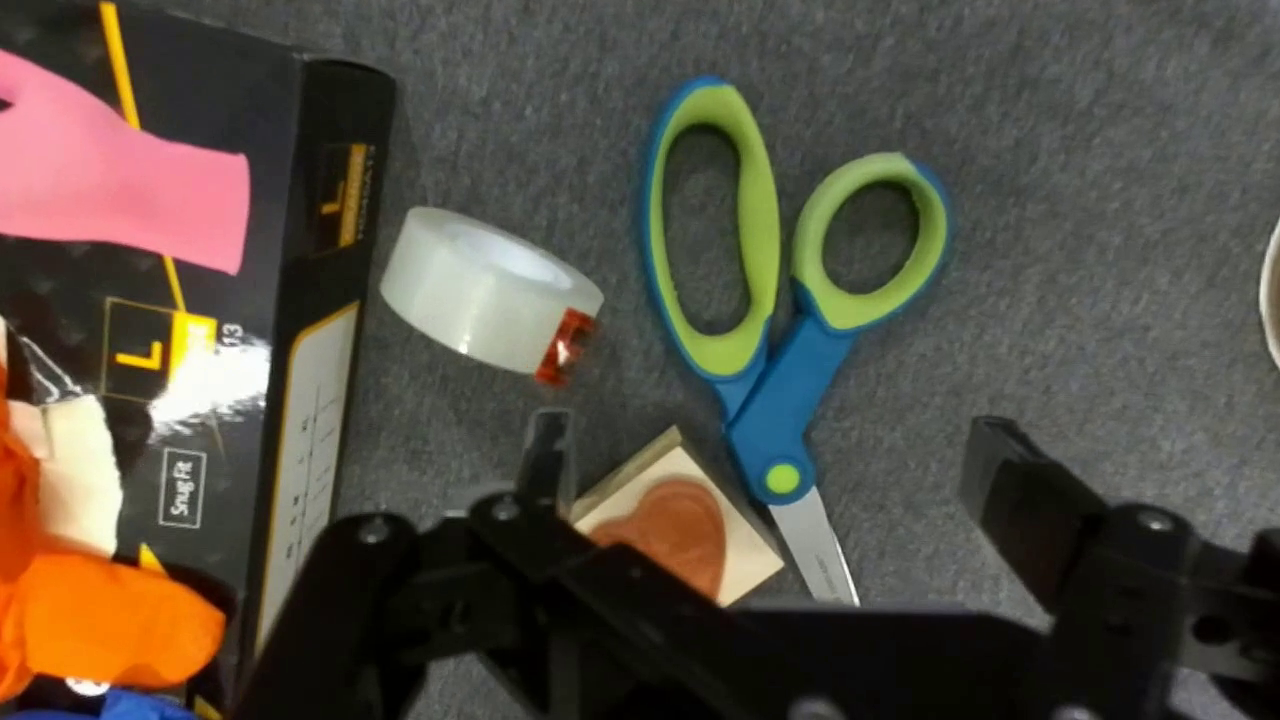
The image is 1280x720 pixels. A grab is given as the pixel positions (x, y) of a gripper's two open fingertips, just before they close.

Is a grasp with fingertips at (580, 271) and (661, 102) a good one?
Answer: No

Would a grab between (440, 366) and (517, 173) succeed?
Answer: Yes

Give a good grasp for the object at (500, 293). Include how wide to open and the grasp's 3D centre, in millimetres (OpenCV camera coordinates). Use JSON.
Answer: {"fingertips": [[465, 130], [541, 422]], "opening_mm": 80, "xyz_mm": [-36, -21, 195]}

